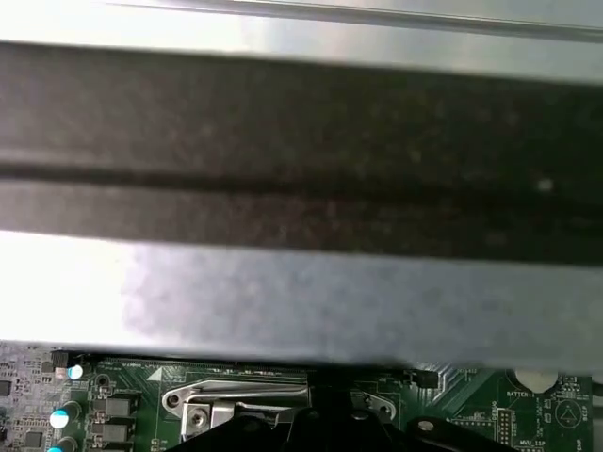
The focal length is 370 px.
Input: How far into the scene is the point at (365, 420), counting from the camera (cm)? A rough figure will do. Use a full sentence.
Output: The depth at the point at (365, 420) is 10 cm.
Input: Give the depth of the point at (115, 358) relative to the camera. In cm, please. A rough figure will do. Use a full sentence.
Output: The point at (115, 358) lies at roughly 16 cm from the camera.
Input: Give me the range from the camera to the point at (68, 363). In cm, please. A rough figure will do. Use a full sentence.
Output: Along the camera's viewing axis, the point at (68, 363) is 15 cm out.
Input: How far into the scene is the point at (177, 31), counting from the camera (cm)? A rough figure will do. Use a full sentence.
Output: The range from the camera to the point at (177, 31) is 20 cm.
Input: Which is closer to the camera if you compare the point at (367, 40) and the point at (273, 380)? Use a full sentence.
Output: From the camera's viewpoint, the closer of the point at (367, 40) and the point at (273, 380) is the point at (273, 380).
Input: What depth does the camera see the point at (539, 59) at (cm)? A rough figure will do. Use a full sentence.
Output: In camera coordinates, the point at (539, 59) has a depth of 21 cm.
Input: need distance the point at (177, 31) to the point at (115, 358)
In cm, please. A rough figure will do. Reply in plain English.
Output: Straight-line distance, the point at (177, 31) to the point at (115, 358): 17 cm.
